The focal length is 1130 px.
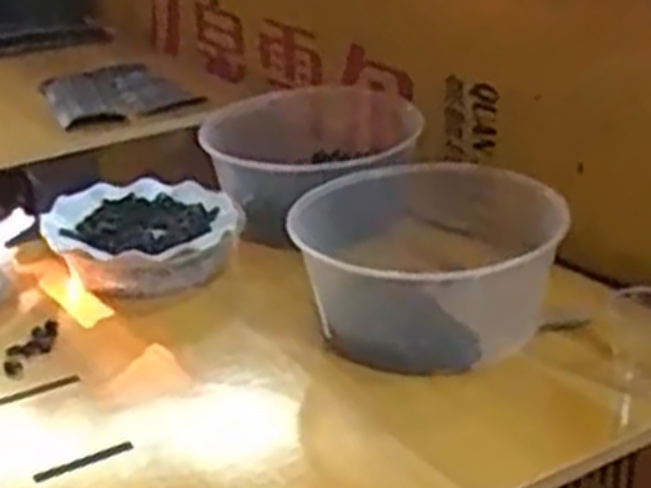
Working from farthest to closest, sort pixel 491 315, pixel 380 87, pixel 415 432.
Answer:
pixel 380 87, pixel 491 315, pixel 415 432

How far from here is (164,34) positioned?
1.847 m

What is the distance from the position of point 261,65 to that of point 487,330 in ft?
2.312

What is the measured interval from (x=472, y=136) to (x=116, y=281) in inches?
16.58

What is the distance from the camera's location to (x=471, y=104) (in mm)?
1223

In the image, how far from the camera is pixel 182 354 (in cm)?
101.2

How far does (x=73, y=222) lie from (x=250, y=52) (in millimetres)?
565

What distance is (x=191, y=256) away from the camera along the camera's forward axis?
1.091 metres

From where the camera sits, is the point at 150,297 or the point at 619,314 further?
the point at 150,297

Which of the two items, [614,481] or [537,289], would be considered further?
[614,481]

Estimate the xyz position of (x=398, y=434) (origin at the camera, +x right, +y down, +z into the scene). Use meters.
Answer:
(0.057, 0.149, 0.896)

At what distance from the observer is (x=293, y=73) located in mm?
1529

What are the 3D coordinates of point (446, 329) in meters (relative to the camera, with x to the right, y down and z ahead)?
(0.097, 0.068, 0.923)

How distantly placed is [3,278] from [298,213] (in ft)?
1.006

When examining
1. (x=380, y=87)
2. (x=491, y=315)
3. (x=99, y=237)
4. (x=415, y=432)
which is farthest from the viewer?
(x=380, y=87)

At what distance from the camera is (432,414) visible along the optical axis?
2.906 ft

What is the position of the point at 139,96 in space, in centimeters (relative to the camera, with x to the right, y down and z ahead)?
(-26.7, -21.2, 161.0)

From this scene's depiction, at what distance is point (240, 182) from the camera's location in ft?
3.831

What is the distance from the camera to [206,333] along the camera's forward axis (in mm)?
1065

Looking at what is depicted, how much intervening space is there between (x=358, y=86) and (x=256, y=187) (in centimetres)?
28.8

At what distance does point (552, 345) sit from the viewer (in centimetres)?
96.6

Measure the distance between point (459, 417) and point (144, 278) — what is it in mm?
356

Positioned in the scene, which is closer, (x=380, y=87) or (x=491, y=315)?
(x=491, y=315)
